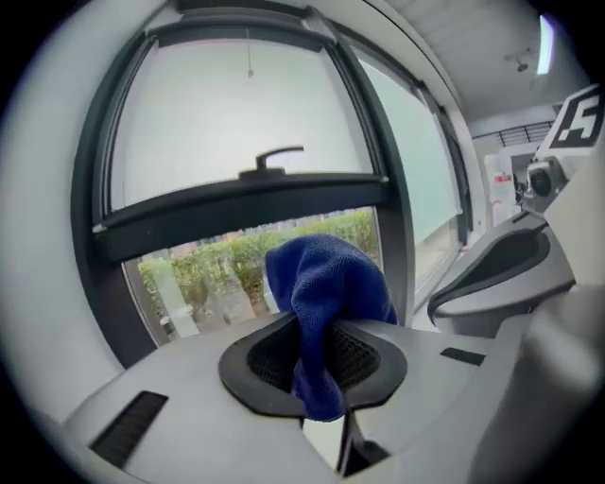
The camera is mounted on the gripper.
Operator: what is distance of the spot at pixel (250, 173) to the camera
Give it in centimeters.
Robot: 27.8 cm
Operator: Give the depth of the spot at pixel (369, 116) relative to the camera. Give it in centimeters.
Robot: 39.8 cm
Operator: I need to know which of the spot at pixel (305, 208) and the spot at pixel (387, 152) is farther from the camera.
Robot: The spot at pixel (387, 152)
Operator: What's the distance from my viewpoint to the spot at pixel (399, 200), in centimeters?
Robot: 43.4 cm
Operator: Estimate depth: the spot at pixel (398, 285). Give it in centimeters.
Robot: 51.5 cm
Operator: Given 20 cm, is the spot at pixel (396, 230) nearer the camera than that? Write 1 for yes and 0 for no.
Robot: 0
